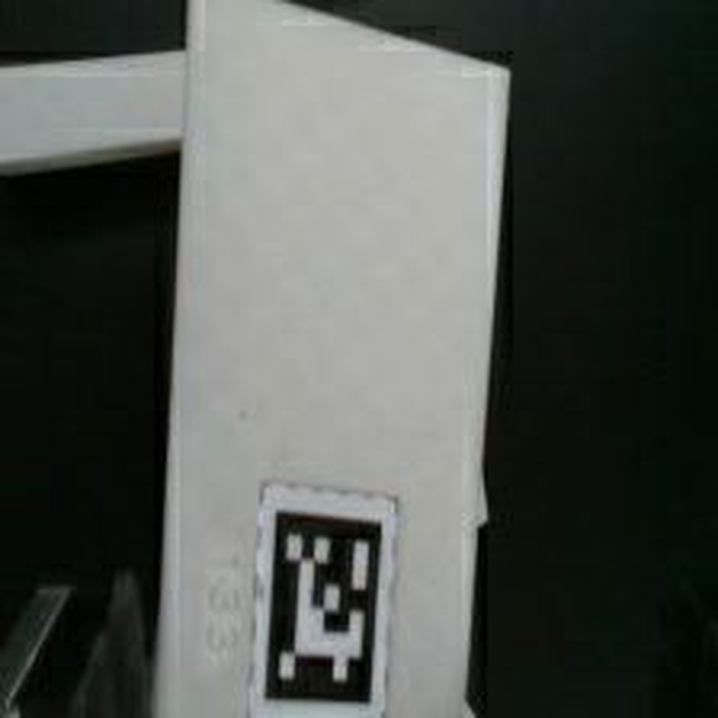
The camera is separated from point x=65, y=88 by 20 cm.
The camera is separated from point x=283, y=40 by 9 cm.
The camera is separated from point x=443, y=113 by 10 cm.
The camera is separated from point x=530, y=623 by 31 cm.
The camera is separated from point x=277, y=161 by 9 cm.
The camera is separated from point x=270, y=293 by 9 cm.
